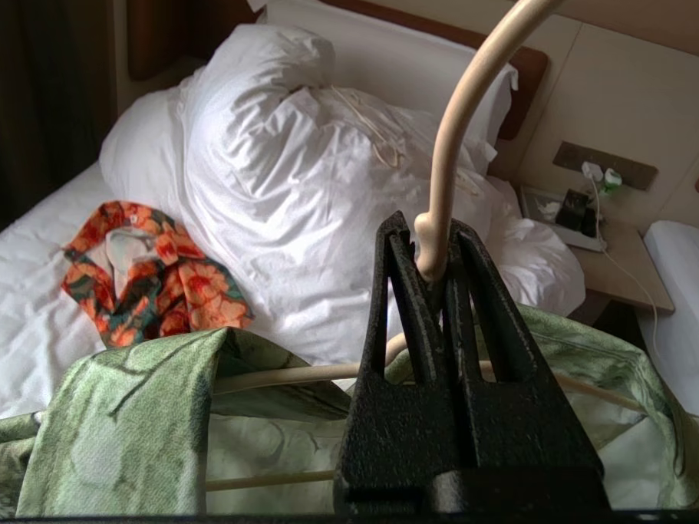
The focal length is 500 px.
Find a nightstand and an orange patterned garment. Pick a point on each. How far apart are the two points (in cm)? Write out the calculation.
Nightstand: at (610, 287), depth ≈ 147.5 cm
Orange patterned garment: at (150, 288), depth ≈ 85.4 cm
Gap across the image ≈ 107.7 cm
Depth gap = 147.5 − 85.4 = 62.1 cm
Total distance = √(gap across the image² + depth gap²) = √(107.7² + 62.1²) = 124.3 cm
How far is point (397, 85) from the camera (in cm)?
136.0
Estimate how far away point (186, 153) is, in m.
1.00
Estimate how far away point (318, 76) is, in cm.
105.2
